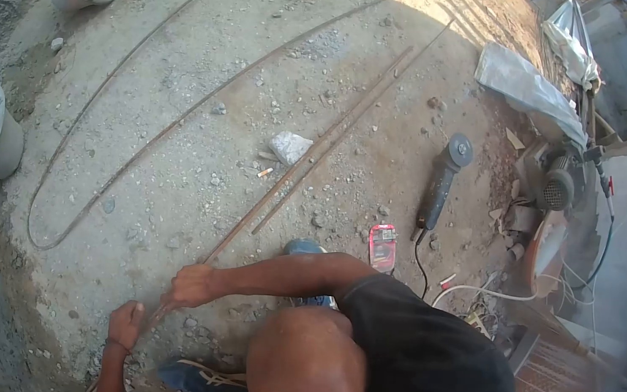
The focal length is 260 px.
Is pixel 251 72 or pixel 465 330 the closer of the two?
pixel 465 330

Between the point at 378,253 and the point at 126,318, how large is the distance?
2.014 ft

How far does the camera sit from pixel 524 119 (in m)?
0.853

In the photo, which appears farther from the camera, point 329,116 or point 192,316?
point 329,116

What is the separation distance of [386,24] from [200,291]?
3.046 feet

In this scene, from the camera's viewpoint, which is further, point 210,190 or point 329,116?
point 329,116

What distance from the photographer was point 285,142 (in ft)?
1.810

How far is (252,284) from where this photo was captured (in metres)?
0.394

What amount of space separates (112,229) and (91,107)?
0.303 m

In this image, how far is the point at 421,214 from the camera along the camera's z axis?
2.185 feet

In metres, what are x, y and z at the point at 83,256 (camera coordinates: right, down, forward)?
(-0.507, 0.136, 0.396)

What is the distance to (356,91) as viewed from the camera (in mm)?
657

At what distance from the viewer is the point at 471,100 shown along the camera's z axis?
79.6 centimetres

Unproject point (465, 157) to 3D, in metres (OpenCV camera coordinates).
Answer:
(0.444, -0.111, 0.652)

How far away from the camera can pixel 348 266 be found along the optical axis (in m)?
0.342

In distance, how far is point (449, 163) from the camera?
2.142 ft

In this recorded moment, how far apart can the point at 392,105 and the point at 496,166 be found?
0.469 meters

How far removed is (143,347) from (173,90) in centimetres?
65.2

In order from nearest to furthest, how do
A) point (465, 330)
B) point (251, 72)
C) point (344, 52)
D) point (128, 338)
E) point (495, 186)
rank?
point (465, 330) → point (128, 338) → point (251, 72) → point (344, 52) → point (495, 186)

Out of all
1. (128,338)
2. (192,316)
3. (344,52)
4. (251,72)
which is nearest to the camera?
(128,338)

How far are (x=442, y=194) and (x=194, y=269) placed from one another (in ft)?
2.064

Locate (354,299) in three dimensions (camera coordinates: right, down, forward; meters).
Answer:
(0.050, 0.121, 0.286)

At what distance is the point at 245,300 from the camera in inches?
20.95
